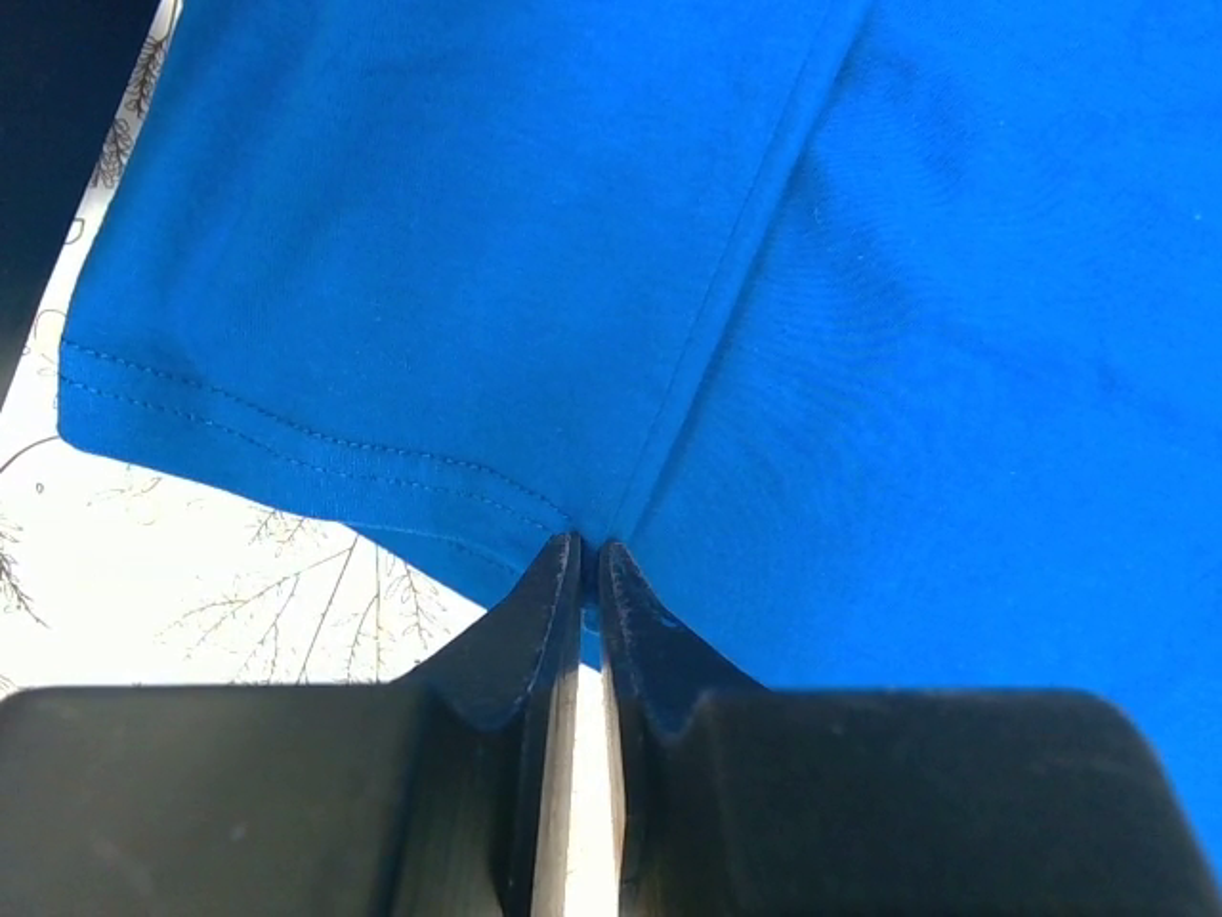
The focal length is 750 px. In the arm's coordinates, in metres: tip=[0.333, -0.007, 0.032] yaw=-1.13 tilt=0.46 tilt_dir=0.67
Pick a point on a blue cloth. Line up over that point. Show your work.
Blue cloth: pixel (821, 300)
Where the gripper would land: (593, 537)
Gap right in the picture ≈ 0.041 m
Gap up in the picture ≈ 0.049 m
Picture right, in the arm's axes = (cos(yaw), sin(yaw)) = (cos(-1.13), sin(-1.13)) = (0.427, -0.904)
Picture up, in the arm's axes = (-sin(yaw), cos(yaw)) = (0.904, 0.427)
Move = gap right × picture right + gap up × picture up = 0.041 × (0.427, -0.904) + 0.049 × (0.904, 0.427) = (0.062, -0.016) m
New position = tip + move = (0.333, -0.007) + (0.062, -0.016) = (0.395, -0.023) m
Length of the move = √(0.062² + (-0.016)²) = 0.064 m
Lined up before the move (within 0.02 m)? 0.064 ≥ 0.02, so no
